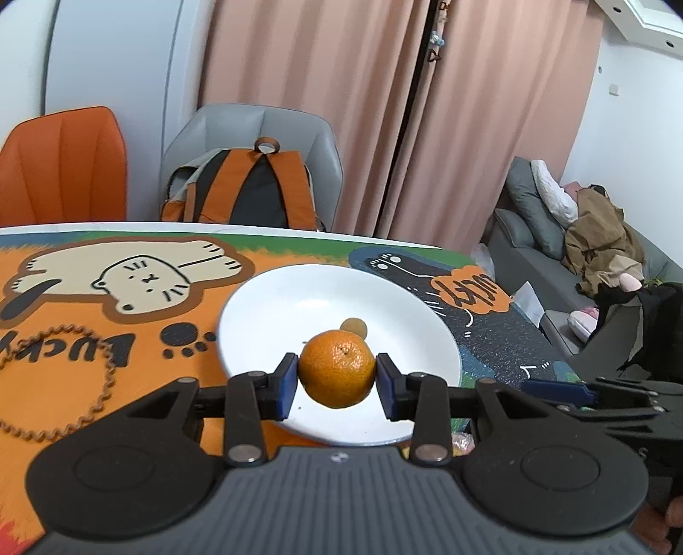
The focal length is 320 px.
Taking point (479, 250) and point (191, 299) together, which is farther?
point (479, 250)

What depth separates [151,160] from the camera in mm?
845

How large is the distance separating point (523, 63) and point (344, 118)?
47.34 inches

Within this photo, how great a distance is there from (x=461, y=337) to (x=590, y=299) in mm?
1601

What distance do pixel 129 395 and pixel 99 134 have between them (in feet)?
2.920

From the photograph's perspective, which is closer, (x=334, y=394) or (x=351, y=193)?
(x=334, y=394)

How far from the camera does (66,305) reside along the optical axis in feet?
0.807

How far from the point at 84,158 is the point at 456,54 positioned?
66.17 inches

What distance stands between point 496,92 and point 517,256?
3.289 ft

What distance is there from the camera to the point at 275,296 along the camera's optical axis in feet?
0.985

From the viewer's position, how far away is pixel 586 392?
0.165 meters

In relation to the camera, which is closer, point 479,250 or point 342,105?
point 342,105

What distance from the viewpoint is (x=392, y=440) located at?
18.2 centimetres

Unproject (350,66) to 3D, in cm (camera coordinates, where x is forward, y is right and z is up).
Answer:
(122.7, 6.0, 101.2)

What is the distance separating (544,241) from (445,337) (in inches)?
74.50

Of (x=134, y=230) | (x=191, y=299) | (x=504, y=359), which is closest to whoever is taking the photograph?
(x=191, y=299)

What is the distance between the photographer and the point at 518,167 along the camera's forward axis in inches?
71.08

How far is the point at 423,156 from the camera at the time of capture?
1.544 m

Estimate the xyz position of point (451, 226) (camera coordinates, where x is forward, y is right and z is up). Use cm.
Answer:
(189.7, 72.0, 36.5)

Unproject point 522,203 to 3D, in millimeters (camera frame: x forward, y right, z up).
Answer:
(1799, 1220, 535)

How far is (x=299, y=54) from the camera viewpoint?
1.143 m

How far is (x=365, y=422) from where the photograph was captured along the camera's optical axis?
0.729ft

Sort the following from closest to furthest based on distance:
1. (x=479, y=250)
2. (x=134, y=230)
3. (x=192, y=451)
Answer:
(x=192, y=451) → (x=134, y=230) → (x=479, y=250)
